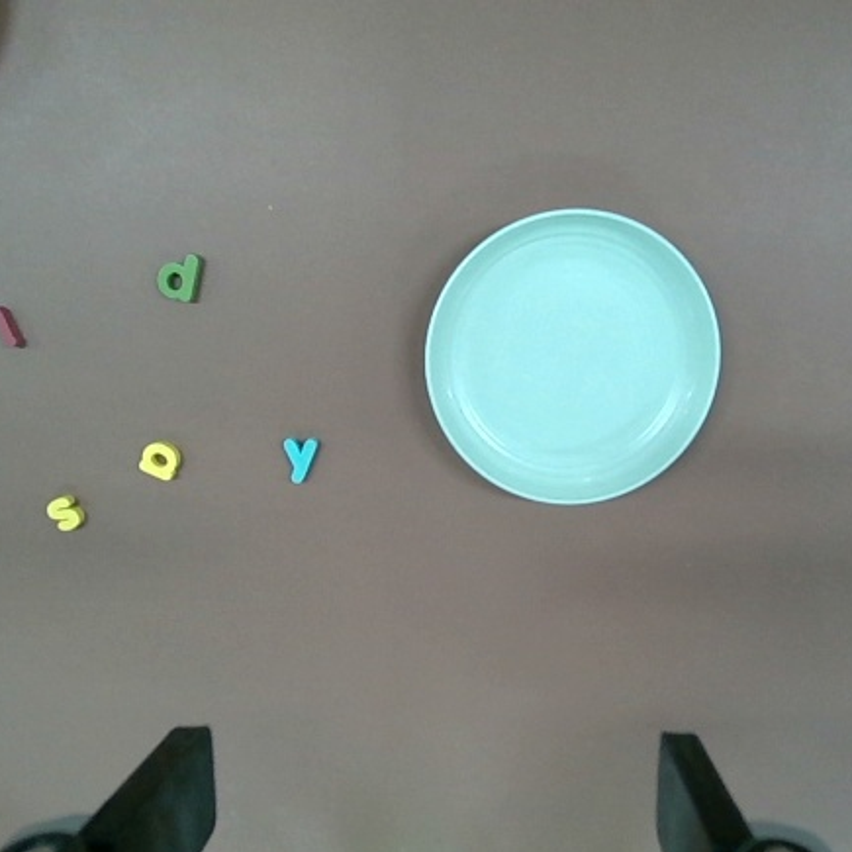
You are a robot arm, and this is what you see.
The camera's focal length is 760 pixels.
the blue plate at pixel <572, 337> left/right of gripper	right
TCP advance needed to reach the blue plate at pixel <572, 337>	37.9 cm
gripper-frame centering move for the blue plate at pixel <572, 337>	7.0 cm right, 11.1 cm up
